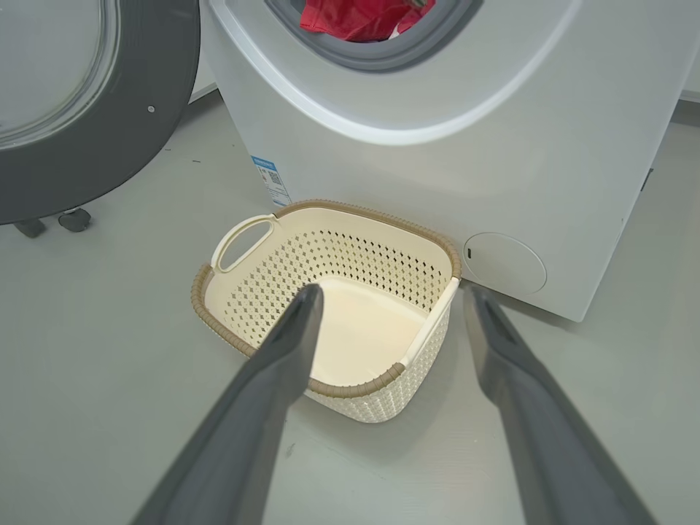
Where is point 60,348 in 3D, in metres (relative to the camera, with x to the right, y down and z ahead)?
(-0.495, 0.147, 0.634)

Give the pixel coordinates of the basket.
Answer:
(356, 389)

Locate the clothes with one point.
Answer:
[356,18]

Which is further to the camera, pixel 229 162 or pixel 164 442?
pixel 229 162

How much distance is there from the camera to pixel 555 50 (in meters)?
0.283

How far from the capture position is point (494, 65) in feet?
1.093

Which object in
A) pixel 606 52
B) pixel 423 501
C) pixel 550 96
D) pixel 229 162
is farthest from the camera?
pixel 229 162

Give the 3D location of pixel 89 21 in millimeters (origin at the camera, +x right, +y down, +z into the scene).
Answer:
(-270, -249, 399)

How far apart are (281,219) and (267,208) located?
32.0cm

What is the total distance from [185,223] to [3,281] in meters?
0.397

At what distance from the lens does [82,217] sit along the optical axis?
2.949 feet

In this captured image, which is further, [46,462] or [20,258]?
[20,258]

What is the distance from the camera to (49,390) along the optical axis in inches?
22.55

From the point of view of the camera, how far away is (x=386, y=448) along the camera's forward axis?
1.365 feet

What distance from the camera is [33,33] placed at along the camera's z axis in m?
0.378

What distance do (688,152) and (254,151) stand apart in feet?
2.830

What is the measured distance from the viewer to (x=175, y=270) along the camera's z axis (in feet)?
2.413

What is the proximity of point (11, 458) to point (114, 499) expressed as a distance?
0.197 metres

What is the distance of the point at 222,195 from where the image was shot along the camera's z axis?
2.972 ft
